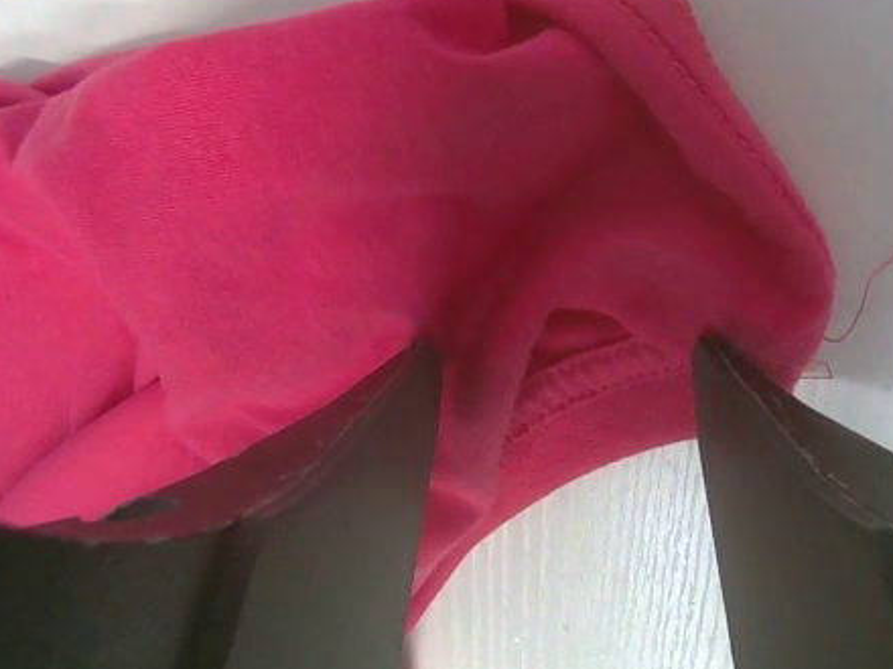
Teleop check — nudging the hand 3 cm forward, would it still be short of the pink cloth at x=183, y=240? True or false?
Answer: False
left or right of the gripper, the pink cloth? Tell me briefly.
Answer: I'd say left.
